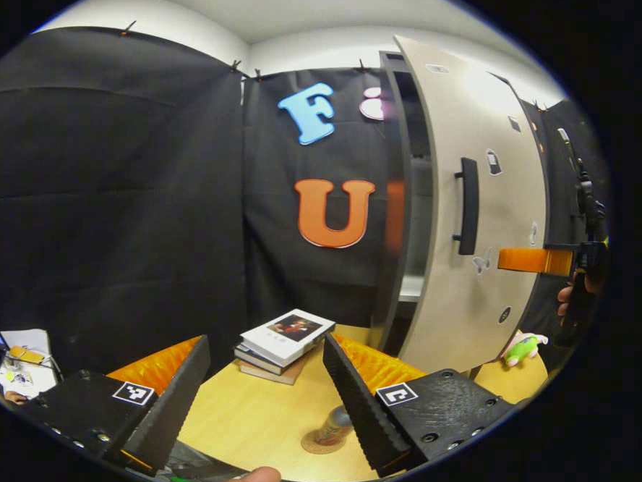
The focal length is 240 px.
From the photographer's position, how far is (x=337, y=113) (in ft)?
2.83

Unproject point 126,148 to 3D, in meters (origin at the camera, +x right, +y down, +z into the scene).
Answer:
(-0.536, -0.310, 0.433)

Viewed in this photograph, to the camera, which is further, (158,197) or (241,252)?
(241,252)

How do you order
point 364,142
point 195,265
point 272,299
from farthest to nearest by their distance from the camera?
point 272,299
point 364,142
point 195,265

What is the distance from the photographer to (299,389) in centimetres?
46.7

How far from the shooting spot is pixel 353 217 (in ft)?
2.82

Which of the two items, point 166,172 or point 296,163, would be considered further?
point 296,163

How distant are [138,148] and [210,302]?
68.7cm

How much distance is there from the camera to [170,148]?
580 millimetres

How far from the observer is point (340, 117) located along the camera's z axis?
861 millimetres

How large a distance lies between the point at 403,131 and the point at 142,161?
2.269ft

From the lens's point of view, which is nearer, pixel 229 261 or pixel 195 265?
pixel 195 265

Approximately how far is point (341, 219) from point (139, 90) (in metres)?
0.89

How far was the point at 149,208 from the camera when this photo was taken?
550 millimetres

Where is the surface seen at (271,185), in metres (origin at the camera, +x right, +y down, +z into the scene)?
(-0.201, -0.264, 0.924)

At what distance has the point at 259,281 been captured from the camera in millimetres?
977

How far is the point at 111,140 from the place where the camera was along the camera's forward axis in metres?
0.38

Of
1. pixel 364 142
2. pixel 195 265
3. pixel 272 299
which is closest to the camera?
pixel 195 265

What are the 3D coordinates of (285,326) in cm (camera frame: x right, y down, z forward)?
(-9.1, 27.1, 60.2)

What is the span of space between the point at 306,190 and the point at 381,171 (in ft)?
1.02

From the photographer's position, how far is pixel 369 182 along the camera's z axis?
84.7 centimetres

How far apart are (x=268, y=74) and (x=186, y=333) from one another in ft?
4.73

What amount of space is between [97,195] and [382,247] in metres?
0.94
